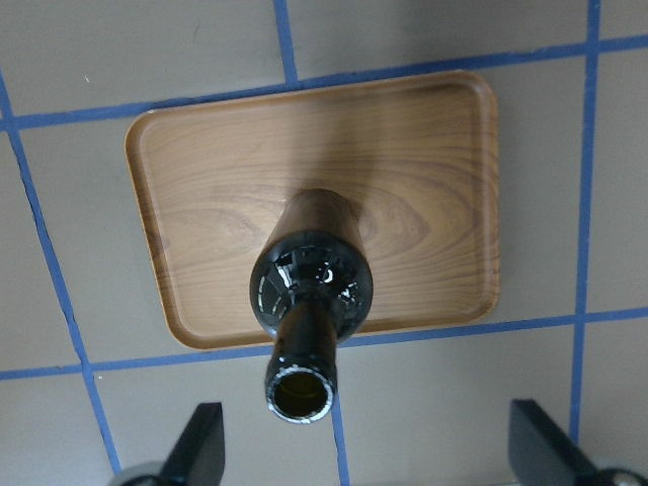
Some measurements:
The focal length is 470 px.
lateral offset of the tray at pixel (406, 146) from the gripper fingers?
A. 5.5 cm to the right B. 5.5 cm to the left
A
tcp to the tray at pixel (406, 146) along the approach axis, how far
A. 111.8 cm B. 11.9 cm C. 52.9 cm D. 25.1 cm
D
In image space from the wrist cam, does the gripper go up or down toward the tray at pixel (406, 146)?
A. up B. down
A
